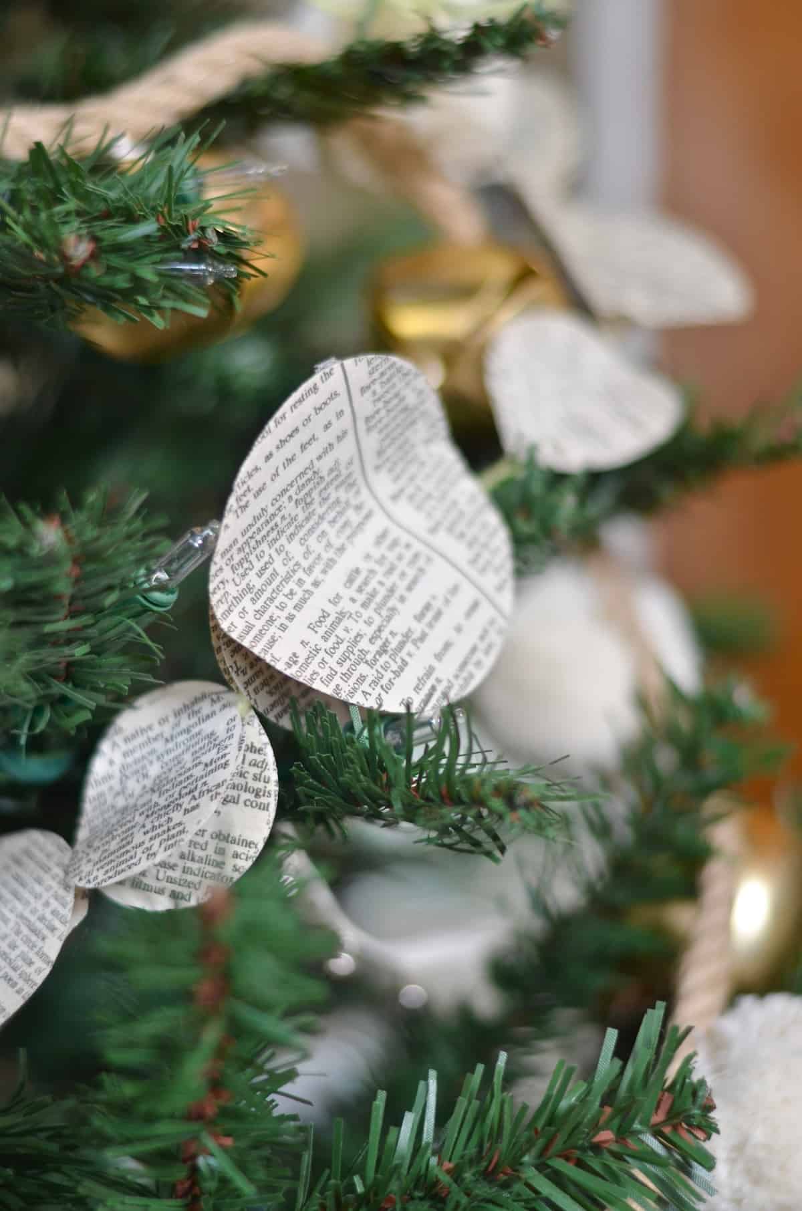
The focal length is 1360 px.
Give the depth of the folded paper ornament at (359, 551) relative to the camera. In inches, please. I'd estimate 10.6 inches.
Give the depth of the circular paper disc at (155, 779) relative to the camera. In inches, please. I'd estimate 10.2 inches.
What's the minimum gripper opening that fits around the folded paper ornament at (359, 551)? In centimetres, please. Around 6.8 centimetres across.
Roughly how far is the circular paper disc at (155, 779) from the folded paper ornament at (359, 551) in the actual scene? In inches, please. Best guess: 2.3 inches.
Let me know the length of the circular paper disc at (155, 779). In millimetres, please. 46 millimetres, roughly.
